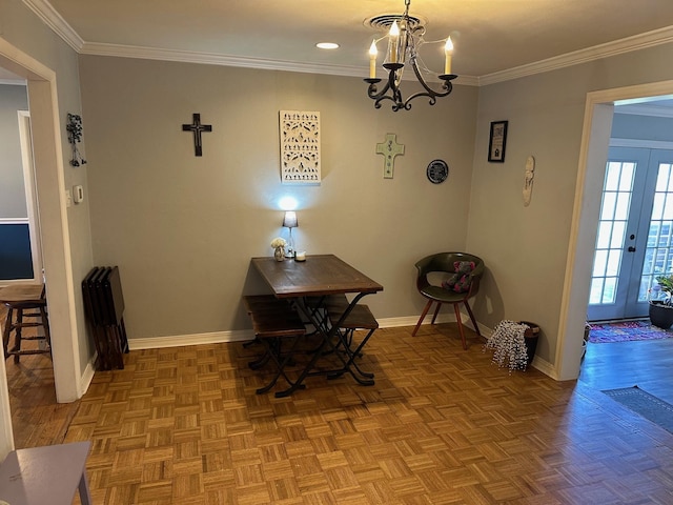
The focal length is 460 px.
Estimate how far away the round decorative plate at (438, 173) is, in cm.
444.9
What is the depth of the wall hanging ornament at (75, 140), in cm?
317.0
